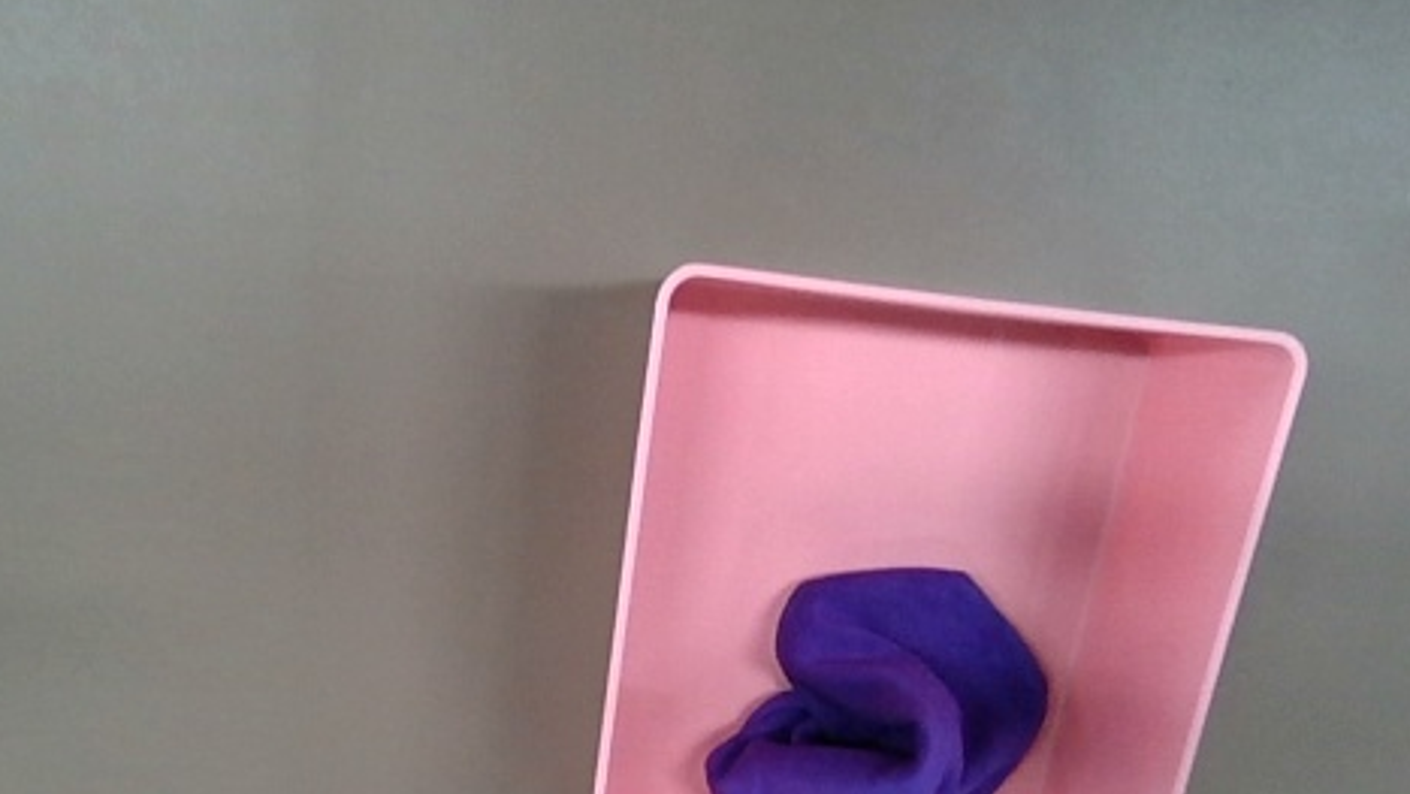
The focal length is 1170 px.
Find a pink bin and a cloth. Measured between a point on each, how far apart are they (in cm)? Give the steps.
Pink bin: at (1073, 457), depth ≈ 54.0 cm
Cloth: at (849, 783), depth ≈ 52.8 cm
Difference across the image ≈ 18.3 cm
Depth difference = 54.0 − 52.8 = 1.2 cm
Distance = √(difference across the image² + depth difference²) = √(18.3² + 1.2²) = 18.3 cm
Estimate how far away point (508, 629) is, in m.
0.566
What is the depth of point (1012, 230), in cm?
51.1
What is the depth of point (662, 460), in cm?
54.1
